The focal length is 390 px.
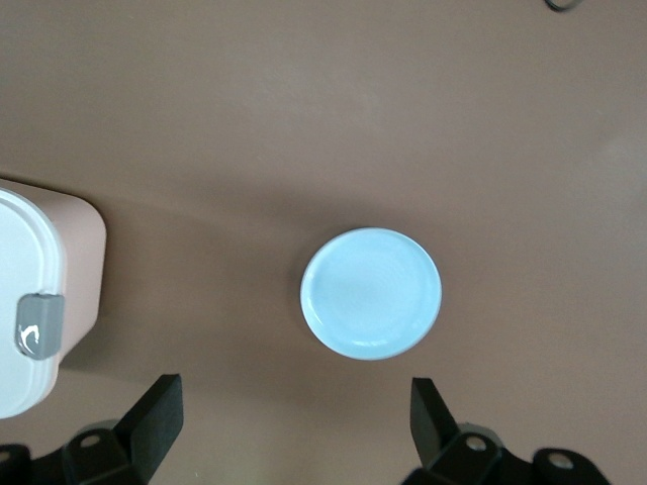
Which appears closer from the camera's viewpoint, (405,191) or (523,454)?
(405,191)

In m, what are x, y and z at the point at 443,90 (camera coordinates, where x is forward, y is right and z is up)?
(0.470, 0.141, 0.186)

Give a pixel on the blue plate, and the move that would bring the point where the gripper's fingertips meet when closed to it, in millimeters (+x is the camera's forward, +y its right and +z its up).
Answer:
(371, 293), offset (366, 72, -7)

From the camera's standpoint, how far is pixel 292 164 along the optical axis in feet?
1.604

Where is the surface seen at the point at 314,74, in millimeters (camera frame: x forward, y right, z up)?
(464, -13, 202)

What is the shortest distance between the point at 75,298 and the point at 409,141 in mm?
427

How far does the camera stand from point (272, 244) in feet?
1.687

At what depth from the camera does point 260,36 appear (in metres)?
0.453

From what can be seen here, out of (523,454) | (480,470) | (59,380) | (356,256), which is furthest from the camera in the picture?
(523,454)

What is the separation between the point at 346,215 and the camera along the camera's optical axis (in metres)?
0.506

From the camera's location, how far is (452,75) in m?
0.466

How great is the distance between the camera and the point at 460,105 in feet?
1.557

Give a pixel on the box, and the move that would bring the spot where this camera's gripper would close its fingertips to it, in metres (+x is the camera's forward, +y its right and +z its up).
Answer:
(20, 284), offset (0.194, -0.271, 0.022)

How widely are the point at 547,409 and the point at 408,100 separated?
0.494 meters

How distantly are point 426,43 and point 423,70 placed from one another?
2.9 cm

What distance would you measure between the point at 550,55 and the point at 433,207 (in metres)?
0.225

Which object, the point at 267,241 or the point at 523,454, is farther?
the point at 523,454

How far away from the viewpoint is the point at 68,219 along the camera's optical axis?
0.408m

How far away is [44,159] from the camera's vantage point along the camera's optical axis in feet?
1.580
